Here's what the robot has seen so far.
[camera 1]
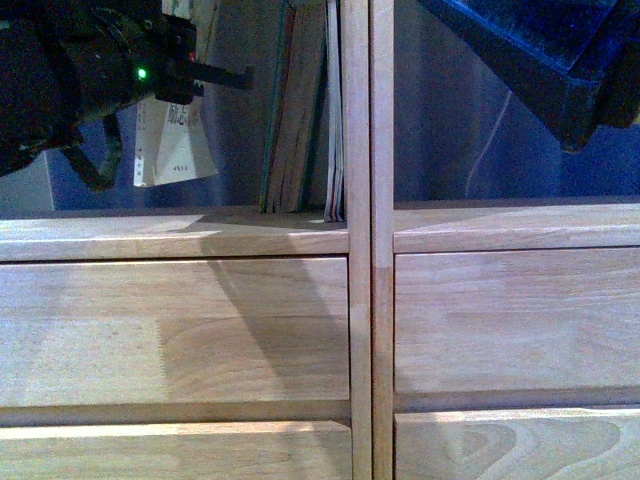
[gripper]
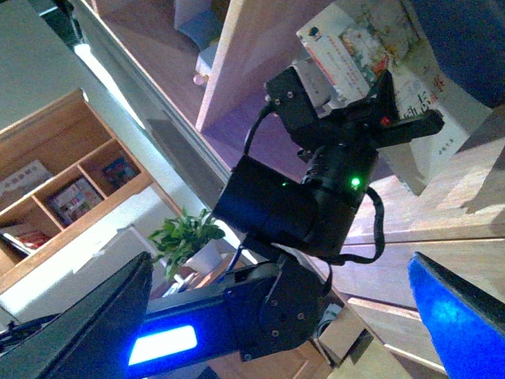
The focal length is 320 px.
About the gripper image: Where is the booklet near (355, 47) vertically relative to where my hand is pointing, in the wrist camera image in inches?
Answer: I'd say 1.5 inches up.
